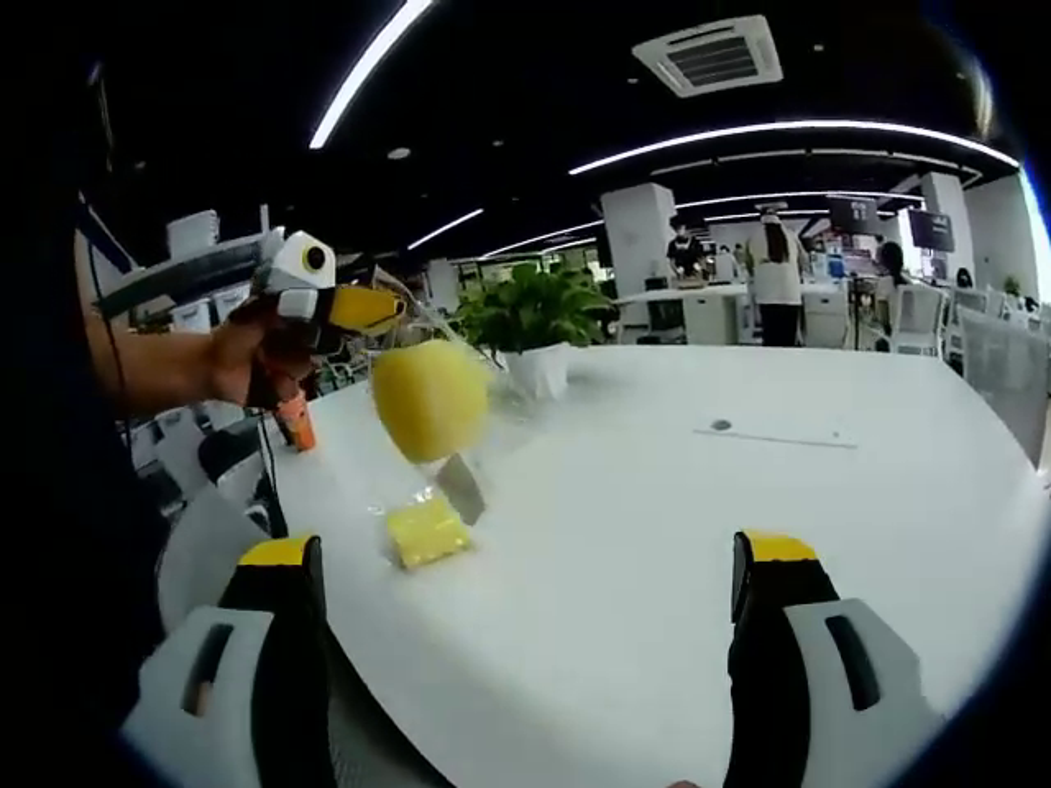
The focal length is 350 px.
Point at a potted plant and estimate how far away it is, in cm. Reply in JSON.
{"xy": [537, 312], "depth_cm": 74.6}
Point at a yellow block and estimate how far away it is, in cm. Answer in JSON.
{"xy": [429, 532], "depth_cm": 36.5}
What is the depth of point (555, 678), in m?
0.198
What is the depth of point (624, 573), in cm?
29.5
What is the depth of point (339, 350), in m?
0.243
